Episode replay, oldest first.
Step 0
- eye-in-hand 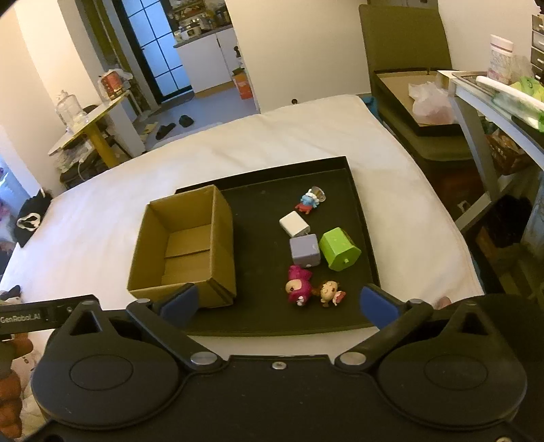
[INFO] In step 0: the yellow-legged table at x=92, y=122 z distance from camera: 806mm
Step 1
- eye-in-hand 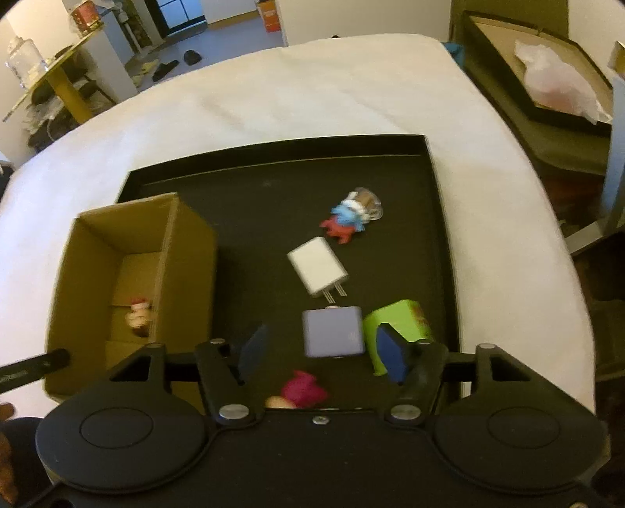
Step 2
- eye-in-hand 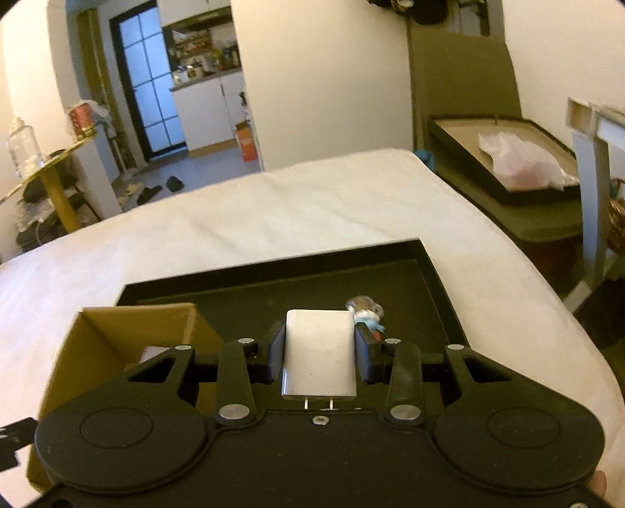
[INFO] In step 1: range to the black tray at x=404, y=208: 302mm
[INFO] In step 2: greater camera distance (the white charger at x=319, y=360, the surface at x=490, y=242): the surface at x=490, y=242
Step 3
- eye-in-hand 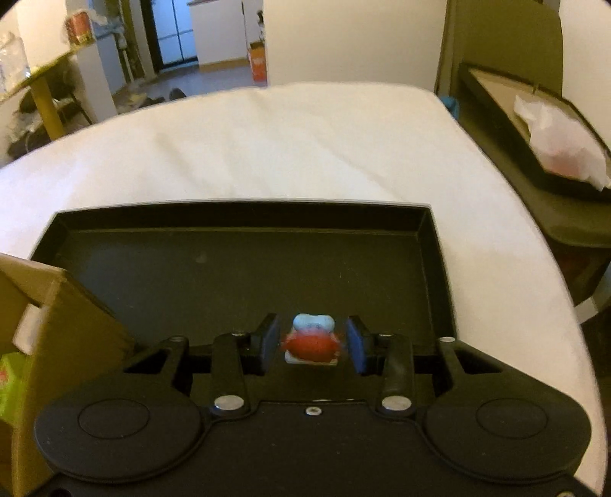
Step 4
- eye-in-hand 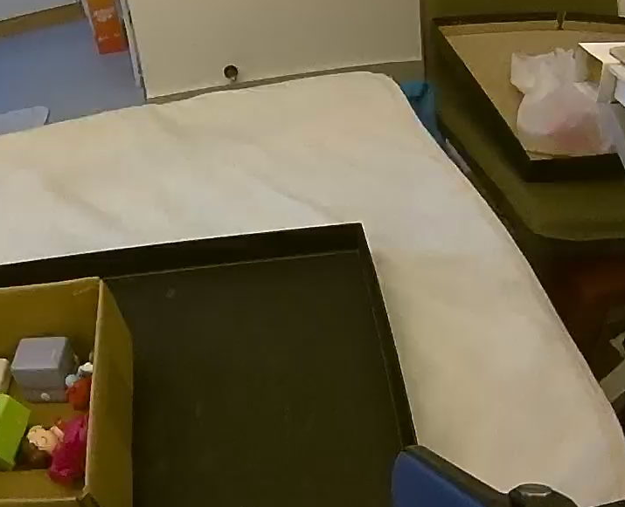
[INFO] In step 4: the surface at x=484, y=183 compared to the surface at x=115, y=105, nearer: the surface at x=484, y=183
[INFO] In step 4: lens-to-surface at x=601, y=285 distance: 798mm
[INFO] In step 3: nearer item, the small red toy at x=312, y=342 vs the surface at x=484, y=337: the small red toy at x=312, y=342
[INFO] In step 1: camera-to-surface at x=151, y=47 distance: 2034mm
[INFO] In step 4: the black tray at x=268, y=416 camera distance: 502mm
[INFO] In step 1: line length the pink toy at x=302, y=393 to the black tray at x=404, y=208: 211mm
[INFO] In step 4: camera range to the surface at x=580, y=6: 1016mm
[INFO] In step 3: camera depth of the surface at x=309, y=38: 1105mm
